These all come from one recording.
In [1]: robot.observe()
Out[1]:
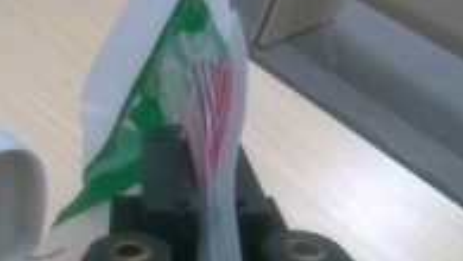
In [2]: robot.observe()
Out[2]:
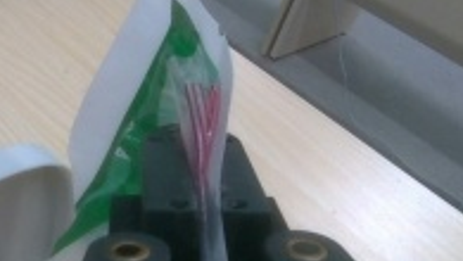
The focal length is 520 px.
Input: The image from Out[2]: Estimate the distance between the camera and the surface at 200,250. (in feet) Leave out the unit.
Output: 0.3
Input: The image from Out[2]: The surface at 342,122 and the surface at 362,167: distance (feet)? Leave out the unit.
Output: 4.5
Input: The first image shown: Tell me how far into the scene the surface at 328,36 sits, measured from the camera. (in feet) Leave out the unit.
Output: 7.4
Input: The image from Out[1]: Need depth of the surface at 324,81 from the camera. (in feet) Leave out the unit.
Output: 6.4
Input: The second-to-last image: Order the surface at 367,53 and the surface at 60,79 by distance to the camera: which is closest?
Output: surface at 60,79
